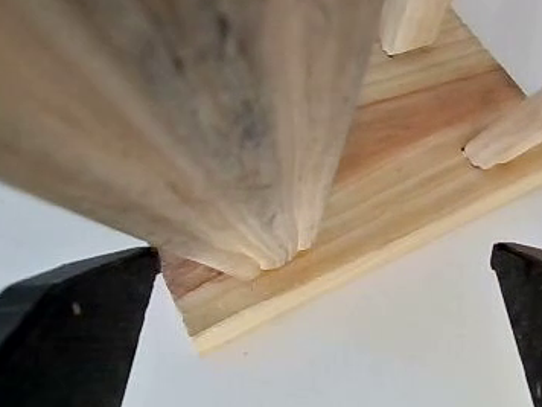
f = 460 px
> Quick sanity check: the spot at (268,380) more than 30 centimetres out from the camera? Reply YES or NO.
NO
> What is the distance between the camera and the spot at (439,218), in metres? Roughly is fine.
0.22 metres
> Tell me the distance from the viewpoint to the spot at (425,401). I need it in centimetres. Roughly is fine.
21 centimetres
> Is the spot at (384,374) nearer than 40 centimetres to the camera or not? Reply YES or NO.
YES
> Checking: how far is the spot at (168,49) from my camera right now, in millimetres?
60 millimetres
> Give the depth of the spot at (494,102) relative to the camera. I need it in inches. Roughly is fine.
10 inches
